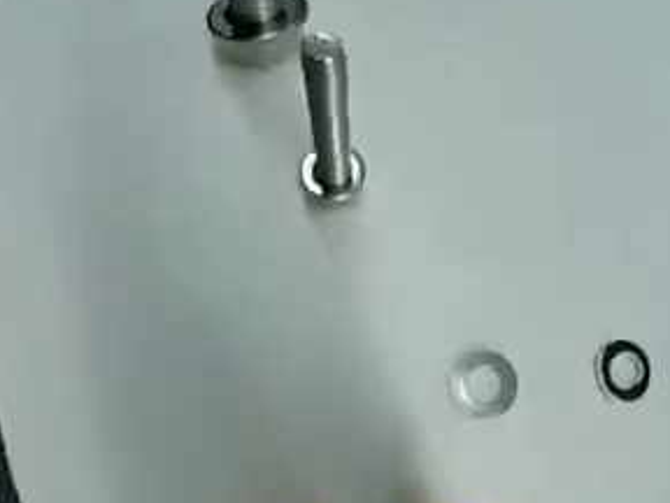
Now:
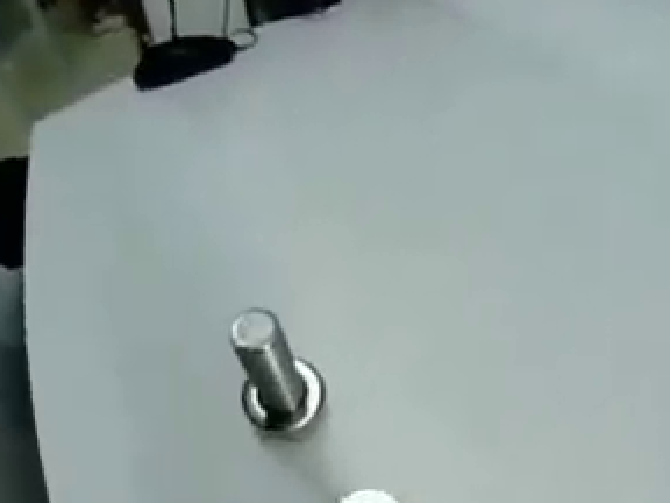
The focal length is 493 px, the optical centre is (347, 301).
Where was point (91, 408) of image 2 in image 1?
[41, 76]
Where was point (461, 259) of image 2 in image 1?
out of view
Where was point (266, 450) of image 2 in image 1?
[234, 93]
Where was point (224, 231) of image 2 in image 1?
out of view
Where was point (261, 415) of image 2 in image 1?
[234, 41]
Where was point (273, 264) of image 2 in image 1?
out of view
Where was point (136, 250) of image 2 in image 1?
out of view
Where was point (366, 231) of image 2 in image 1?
out of view
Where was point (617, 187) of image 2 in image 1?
out of view
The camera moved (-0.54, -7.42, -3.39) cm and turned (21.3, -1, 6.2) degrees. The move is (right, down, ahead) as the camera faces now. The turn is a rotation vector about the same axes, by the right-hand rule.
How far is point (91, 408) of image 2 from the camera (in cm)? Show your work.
In image 1: (41, 76)
Lens distortion: too large to triangulate
Estimated depth ~ 23.5 cm
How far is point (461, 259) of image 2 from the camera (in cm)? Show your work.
In image 1: out of view, so can't triangulate
Estimated depth ~ 27.2 cm
